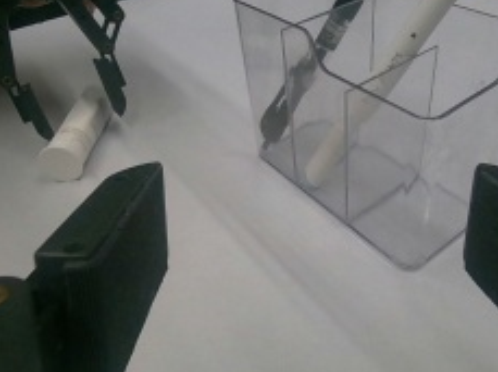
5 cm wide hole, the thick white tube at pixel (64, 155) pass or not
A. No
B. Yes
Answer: B. Yes
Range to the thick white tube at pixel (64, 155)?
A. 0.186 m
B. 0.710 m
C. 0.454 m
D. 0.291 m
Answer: D. 0.291 m
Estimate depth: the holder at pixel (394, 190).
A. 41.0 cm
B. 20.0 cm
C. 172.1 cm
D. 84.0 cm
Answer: B. 20.0 cm
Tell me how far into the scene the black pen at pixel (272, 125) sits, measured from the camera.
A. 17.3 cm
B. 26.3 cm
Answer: B. 26.3 cm
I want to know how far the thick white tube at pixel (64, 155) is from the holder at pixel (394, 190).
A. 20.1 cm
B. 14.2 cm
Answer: A. 20.1 cm
